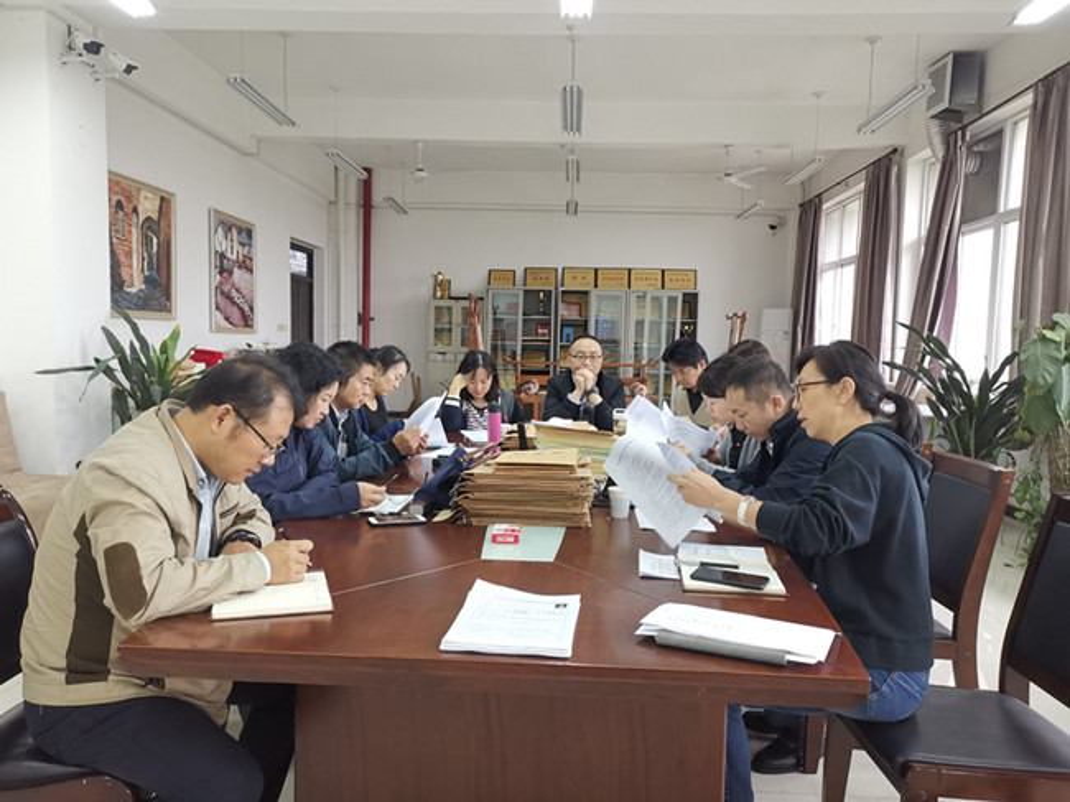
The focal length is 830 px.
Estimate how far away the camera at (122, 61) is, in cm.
518.8
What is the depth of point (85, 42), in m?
5.131
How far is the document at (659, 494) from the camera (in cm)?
192.8
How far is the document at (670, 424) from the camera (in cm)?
299.4
